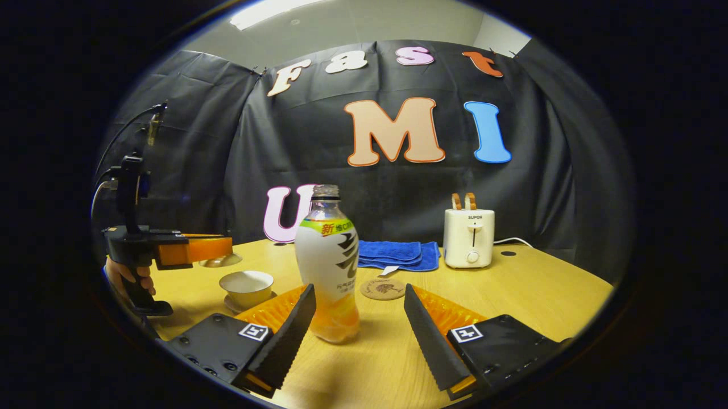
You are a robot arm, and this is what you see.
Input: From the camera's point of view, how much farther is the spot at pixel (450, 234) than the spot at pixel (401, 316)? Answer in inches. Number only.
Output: 8.5
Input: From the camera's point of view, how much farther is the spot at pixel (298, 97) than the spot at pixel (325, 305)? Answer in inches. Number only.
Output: 23.5
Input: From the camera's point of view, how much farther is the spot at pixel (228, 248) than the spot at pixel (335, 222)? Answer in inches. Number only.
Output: 1.2
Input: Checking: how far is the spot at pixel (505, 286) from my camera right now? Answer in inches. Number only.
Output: 11.3
